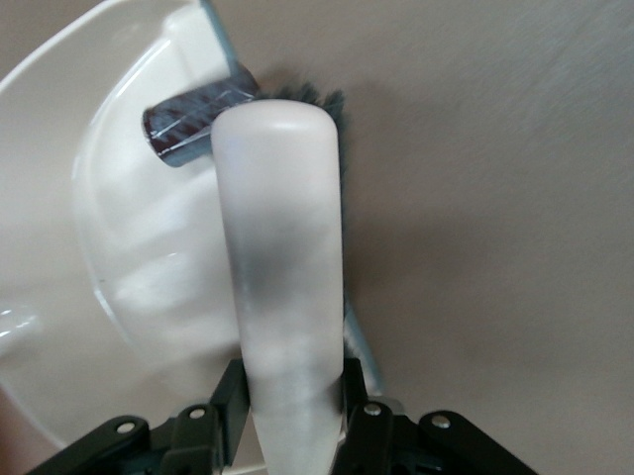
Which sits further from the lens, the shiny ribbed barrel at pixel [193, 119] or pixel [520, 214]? I think the shiny ribbed barrel at pixel [193, 119].
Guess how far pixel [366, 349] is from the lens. Depth: 19.1 cm.
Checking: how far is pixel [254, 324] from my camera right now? 13.3 cm from the camera.
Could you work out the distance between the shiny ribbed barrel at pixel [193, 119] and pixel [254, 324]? About 10.7 cm apart.
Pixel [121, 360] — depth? 25.1 cm, roughly.
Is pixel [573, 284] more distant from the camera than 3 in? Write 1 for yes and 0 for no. 1
